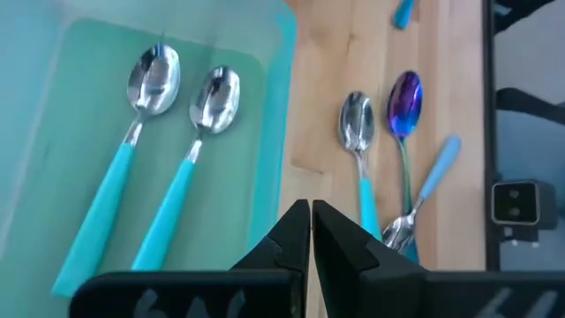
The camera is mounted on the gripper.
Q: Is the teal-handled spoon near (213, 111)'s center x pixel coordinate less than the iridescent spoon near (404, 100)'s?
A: yes
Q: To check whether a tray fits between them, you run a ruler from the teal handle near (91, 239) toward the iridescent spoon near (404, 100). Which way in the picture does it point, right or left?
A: right
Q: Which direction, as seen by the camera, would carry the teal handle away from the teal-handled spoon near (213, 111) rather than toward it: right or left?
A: left
